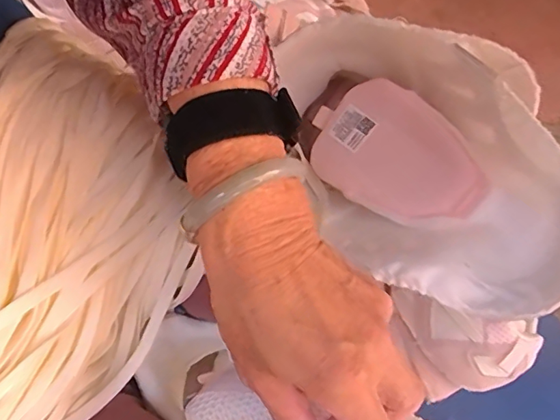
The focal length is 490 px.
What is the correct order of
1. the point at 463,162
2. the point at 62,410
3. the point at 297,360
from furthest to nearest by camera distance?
the point at 463,162 → the point at 62,410 → the point at 297,360

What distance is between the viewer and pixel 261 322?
21.0 cm

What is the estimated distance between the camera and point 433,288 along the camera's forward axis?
0.267 m

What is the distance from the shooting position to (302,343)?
8.09 inches

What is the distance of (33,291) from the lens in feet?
0.848

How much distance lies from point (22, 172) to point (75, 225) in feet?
0.135

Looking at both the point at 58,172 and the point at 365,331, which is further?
the point at 58,172

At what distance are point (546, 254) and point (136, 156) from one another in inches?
9.16

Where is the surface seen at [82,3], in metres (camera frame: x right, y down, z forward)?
(-0.108, -0.113, 0.264)

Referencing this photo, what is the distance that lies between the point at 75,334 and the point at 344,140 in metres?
0.206

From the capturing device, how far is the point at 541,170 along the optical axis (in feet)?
0.815

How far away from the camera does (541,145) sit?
0.793ft

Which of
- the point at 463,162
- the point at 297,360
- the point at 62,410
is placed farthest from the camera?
the point at 463,162

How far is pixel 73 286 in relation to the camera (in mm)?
271

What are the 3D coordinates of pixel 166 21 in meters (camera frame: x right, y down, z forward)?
(-0.049, -0.082, 0.211)

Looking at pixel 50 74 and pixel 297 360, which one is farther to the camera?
pixel 50 74

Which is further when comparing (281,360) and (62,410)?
(62,410)

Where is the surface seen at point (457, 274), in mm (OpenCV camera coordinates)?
(95, 35, 268)

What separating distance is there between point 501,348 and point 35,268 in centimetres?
38.2

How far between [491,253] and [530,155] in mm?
56

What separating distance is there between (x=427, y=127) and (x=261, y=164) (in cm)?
14.0

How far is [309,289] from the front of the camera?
216 mm

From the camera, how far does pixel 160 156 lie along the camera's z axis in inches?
11.90
